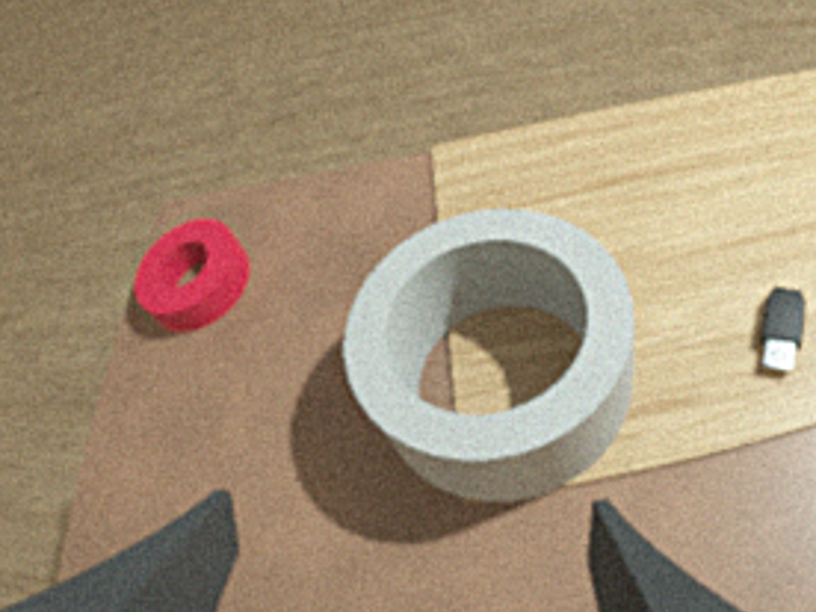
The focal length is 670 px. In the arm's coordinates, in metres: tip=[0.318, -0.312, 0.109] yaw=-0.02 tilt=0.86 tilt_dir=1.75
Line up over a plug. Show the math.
Plug: at (782, 326)
Where the gripper would land, going straight down: (499, 608)
Gap right in the picture ≈ 0.123 m
Gap up in the picture ≈ 0.099 m
Picture right, in the arm's axes = (cos(yaw), sin(yaw)) = (cos(-0.02), sin(-0.02)) = (1.000, -0.020)
Picture up, in the arm's axes = (-sin(yaw), cos(yaw)) = (0.020, 1.000)
Move = gap right × picture right + gap up × picture up = 0.123 × (1.000, -0.020) + 0.099 × (0.020, 1.000) = (0.125, 0.097) m
Goal = tip + move = (0.318, -0.312) + (0.125, 0.097) = (0.443, -0.215) m
Length of the move = √(0.125² + 0.097²) = 0.158 m
Lined up before moving (within 0.02 m)? 0.158 ≥ 0.02, so no
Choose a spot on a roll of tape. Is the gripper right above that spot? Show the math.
Roll of tape: at (462, 288)
Where the gripper would land, going straight down: (499, 608)
Gap right in the picture ≈ -0.010 m
Gap up in the picture ≈ 0.132 m
Picture right, in the arm's axes = (cos(yaw), sin(yaw)) = (cos(-0.02), sin(-0.02)) = (1.000, -0.020)
Picture up, in the arm's axes = (-sin(yaw), cos(yaw)) = (0.020, 1.000)
Move = gap right × picture right + gap up × picture up = -0.010 × (1.000, -0.020) + 0.132 × (0.020, 1.000) = (-0.007, 0.132) m
Goal = tip + move = (0.318, -0.312) + (-0.007, 0.132) = (0.311, -0.180) m
Length of the move = √((-0.007)² + 0.132²) = 0.132 m
Lined up (within 0.02 m)? 0.132 ≥ 0.02, so no
